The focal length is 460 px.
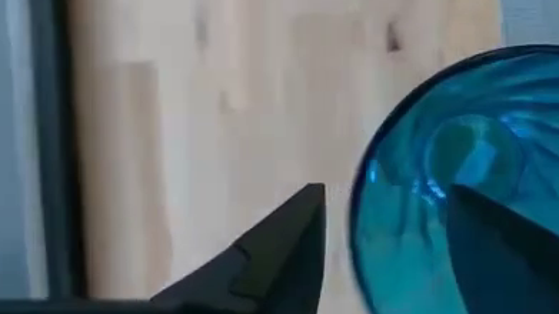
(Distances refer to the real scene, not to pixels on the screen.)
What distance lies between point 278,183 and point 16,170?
6.89 inches

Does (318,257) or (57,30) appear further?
(57,30)

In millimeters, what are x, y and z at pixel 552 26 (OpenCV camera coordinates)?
(146, -70, 225)

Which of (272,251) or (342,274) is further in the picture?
(342,274)

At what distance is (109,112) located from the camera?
1.015 ft

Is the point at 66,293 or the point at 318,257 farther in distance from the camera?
the point at 66,293

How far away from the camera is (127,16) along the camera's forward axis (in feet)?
0.98

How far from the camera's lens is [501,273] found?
0.07 metres

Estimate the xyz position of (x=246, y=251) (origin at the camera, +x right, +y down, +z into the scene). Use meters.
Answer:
(-0.005, 0.014, 0.073)

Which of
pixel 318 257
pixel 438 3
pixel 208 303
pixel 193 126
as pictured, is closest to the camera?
pixel 208 303

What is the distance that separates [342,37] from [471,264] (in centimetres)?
19.5

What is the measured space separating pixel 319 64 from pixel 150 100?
109 mm

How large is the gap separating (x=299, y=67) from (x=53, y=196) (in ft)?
0.57

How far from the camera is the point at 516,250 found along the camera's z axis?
6.8 cm

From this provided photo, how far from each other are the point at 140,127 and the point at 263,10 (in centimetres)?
10.7

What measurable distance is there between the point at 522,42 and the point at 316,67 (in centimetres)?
11.5

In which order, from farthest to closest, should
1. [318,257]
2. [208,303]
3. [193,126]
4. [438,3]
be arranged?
1. [193,126]
2. [438,3]
3. [318,257]
4. [208,303]

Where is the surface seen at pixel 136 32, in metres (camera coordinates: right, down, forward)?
(-0.088, -0.078, 0.298)

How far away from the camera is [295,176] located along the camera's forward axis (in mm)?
278

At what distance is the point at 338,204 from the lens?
27.2 centimetres

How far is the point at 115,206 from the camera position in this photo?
1.033ft

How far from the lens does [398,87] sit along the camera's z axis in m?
0.25

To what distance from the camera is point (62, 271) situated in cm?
31.9
